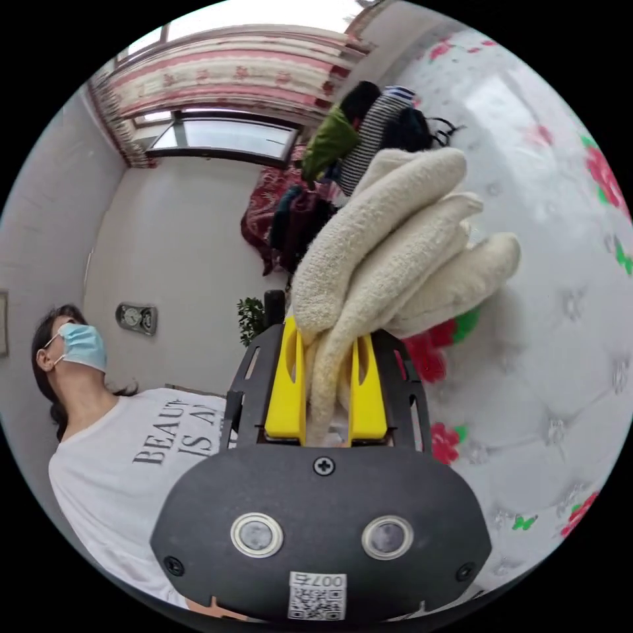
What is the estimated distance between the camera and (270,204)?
1546 millimetres

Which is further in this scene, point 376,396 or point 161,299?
point 161,299

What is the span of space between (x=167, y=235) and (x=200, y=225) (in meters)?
0.424

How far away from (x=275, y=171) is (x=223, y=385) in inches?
96.40

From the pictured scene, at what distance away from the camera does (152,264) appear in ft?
5.217

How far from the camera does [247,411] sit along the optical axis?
0.066m

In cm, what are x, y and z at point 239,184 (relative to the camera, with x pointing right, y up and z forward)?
(-91.9, 170.7, 179.4)

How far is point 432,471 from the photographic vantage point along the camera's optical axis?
0.040 metres

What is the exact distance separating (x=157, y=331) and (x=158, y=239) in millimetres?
1091

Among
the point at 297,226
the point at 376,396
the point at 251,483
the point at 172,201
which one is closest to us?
the point at 251,483

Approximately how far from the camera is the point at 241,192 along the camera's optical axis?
182.6 centimetres

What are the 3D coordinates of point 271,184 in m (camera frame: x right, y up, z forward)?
(-0.424, 1.383, 1.528)

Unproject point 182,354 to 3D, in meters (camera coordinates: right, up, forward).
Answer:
(-1.535, -0.362, 1.818)

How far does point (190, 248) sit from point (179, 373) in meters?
1.461

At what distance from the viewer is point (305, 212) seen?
71.5 centimetres

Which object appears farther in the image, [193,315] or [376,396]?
[193,315]

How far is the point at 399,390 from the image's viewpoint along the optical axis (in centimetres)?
7.2

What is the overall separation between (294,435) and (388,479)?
0.117ft

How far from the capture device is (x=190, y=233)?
5.573ft

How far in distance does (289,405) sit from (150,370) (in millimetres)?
2645

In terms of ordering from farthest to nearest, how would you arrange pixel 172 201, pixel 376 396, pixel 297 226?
pixel 172 201, pixel 297 226, pixel 376 396

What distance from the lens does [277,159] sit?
4.566 ft
